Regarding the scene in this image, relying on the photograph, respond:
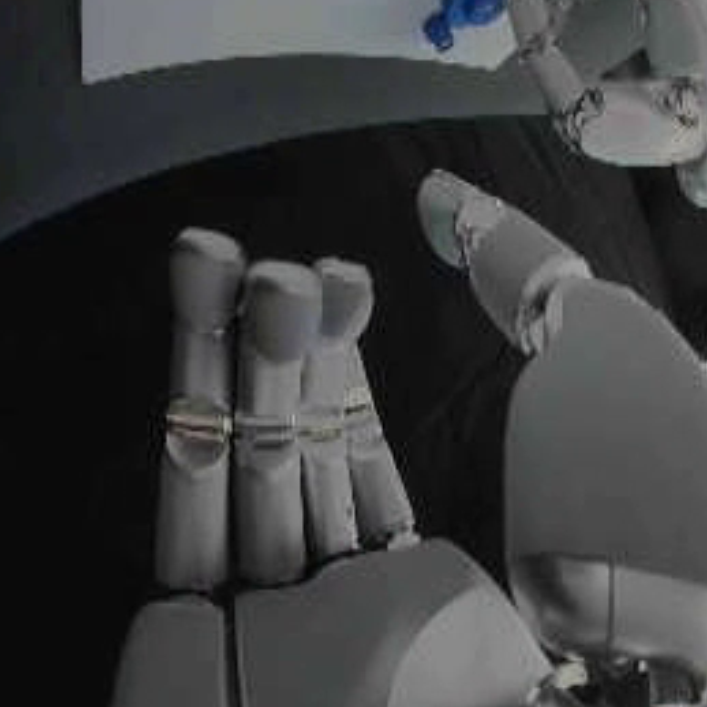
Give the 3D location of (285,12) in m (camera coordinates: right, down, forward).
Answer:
(-0.044, -0.150, 0.170)

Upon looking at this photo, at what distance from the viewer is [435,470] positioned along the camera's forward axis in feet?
2.329

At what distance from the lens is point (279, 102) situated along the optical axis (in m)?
0.256

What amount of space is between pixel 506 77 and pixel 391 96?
0.646 feet

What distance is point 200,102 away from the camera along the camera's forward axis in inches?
8.18

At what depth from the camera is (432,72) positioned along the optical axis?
0.319 m

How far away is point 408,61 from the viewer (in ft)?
0.925

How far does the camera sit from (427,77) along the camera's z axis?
32.7 centimetres

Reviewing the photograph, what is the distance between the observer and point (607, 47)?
41.9cm

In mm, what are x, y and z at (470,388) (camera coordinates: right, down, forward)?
(263, 66, 797)

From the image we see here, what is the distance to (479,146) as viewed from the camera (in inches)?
38.93

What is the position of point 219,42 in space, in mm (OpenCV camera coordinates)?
(-78, -132, 167)

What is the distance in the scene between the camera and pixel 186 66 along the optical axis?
176mm
